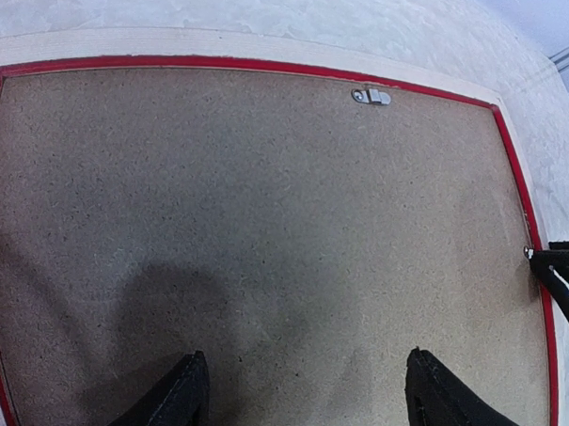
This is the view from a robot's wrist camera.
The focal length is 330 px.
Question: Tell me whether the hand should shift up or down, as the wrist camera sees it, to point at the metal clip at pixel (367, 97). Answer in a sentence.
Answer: Go up.

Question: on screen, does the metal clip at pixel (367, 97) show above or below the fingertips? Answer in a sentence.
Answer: In the image, the metal clip at pixel (367, 97) is above the fingertips.

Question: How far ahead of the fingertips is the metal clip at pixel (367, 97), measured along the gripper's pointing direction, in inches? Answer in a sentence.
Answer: That'd be 4.3 in.

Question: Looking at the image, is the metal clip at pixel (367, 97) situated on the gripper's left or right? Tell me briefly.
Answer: Hmm, right.

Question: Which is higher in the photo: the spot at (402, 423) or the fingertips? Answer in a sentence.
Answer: In the photo, the fingertips appear higher than the spot at (402, 423).

